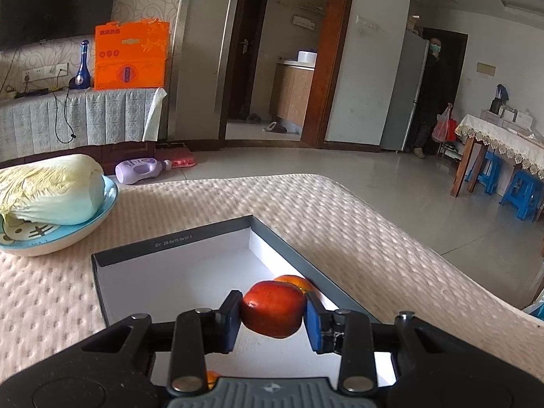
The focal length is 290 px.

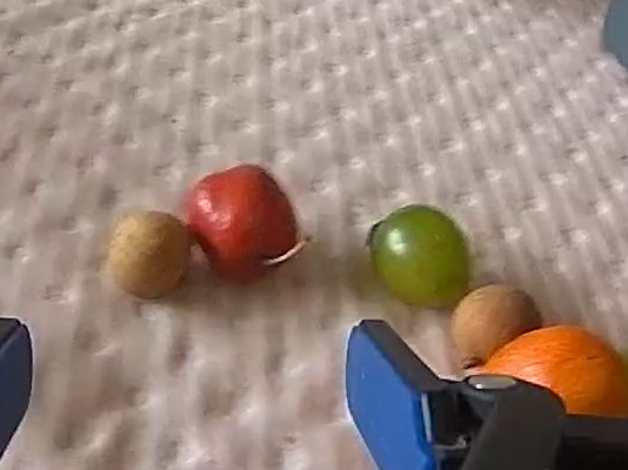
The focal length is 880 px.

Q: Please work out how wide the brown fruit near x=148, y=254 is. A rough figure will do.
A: about 1 inch
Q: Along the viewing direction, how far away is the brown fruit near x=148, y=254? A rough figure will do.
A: about 9 inches
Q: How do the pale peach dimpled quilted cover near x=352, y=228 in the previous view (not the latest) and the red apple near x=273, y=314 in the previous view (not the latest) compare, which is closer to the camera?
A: the red apple
